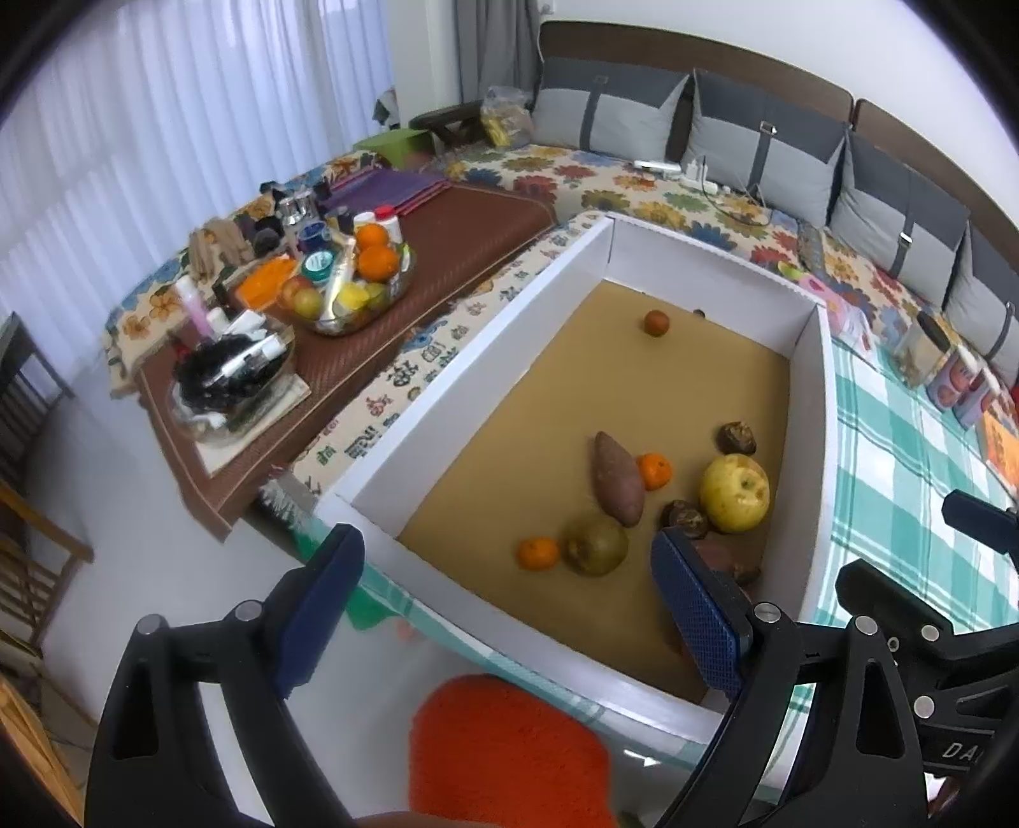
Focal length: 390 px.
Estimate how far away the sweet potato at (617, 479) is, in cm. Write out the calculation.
Physical span ≈ 4.2 cm
Edge pixels: (592, 479), (642, 479)
Span in pixels = 642 - 592 = 50 px
Depth = focal length · physical span / span in pixels = 390 · 4.2 / 50 = 32.8 cm
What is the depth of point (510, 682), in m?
0.25
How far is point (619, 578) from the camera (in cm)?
28.6
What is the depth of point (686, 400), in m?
0.39
